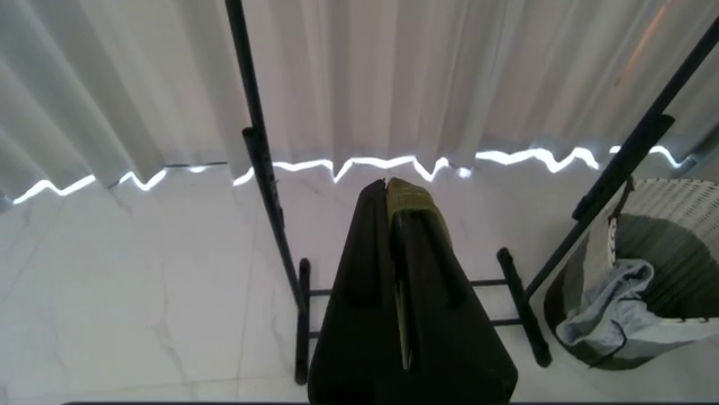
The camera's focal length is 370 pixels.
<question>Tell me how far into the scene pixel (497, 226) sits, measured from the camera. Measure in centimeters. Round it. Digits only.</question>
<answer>141</answer>
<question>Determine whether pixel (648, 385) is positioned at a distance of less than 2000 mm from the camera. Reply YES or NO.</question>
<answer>YES</answer>
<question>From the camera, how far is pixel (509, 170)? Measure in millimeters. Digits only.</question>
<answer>1606</answer>
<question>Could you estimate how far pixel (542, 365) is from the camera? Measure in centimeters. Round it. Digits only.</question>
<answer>108</answer>
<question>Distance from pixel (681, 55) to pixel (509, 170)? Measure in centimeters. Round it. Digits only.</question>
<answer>69</answer>
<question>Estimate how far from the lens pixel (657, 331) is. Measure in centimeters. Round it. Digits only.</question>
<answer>77</answer>
